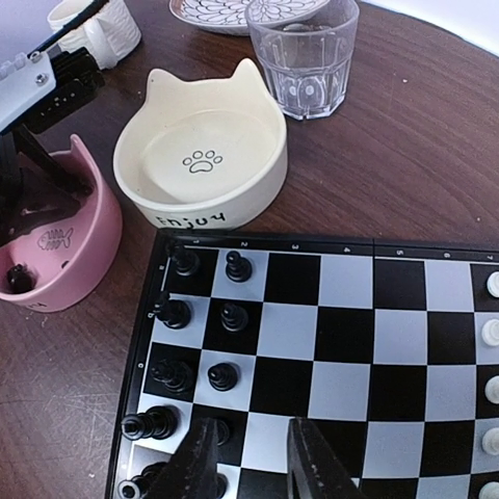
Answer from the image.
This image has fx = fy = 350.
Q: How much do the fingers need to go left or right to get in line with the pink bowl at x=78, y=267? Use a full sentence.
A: Taken left-right from the claw, the pink bowl at x=78, y=267 is located 11.2 centimetres left.
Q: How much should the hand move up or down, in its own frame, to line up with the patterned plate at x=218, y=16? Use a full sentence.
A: For the arm to point straight at the patterned plate at x=218, y=16, its up/down shift in the gripper frame is 19.9 centimetres up.
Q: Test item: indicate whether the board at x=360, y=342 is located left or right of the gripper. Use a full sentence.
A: To center on the board at x=360, y=342, the arm must translate right.
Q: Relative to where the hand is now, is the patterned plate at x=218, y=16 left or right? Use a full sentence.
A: The side of the gripper that the patterned plate at x=218, y=16 is on is the left.
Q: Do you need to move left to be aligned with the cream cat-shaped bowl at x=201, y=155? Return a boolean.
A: true
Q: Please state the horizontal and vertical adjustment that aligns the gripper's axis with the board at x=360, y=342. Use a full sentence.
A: The in-plane displacement from the gripper axis to the board at x=360, y=342 amounts to 6.1 centimetres right and 3.5 centimetres down.
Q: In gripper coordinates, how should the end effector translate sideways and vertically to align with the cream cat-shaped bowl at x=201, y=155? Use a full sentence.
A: To center the cream cat-shaped bowl at x=201, y=155 on the tool axis, the gripper moves 3.7 centimetres left and 4.5 centimetres up.
